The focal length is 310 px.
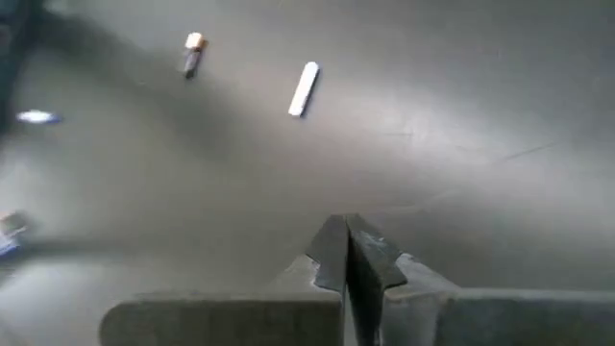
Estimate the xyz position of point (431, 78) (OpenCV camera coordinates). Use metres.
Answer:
(0.090, -0.071, 0.230)

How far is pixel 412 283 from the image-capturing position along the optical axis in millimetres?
61

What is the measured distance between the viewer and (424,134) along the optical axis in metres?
0.226

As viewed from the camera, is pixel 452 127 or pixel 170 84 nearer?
pixel 452 127

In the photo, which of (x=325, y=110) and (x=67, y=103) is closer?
(x=325, y=110)

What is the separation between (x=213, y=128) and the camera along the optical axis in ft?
0.971

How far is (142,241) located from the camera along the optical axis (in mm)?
305

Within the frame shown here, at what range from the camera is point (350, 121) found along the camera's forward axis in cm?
24.8

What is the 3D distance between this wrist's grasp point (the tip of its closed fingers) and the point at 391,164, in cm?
13.5

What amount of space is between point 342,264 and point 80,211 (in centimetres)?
37.6

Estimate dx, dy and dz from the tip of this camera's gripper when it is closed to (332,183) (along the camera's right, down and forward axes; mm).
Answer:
(7, -12, 137)

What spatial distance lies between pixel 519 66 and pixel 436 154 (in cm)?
8.0

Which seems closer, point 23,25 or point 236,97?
point 236,97

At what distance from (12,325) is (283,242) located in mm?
351

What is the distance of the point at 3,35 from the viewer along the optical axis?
408 millimetres

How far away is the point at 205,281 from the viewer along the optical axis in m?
0.275

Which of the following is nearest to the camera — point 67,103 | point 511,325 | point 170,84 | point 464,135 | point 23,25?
point 511,325

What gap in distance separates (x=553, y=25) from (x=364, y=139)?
0.145 meters

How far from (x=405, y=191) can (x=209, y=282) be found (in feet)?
0.601

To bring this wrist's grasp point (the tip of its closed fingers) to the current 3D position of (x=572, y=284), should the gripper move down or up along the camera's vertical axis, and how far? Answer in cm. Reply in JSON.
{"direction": "down", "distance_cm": 4.7}

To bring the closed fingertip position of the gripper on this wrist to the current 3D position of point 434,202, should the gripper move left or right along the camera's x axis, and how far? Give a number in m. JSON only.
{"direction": "right", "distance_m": 0.077}

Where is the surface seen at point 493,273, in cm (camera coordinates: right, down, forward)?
(11.8, 6.4, 19.9)

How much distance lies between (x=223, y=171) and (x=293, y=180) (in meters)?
0.071

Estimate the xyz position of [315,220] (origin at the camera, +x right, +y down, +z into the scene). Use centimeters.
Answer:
(0.4, 3.6, 24.7)

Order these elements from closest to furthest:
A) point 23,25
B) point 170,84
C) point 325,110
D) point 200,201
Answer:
point 325,110
point 200,201
point 170,84
point 23,25

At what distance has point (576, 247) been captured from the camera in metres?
0.185

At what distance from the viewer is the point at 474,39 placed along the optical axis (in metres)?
0.223
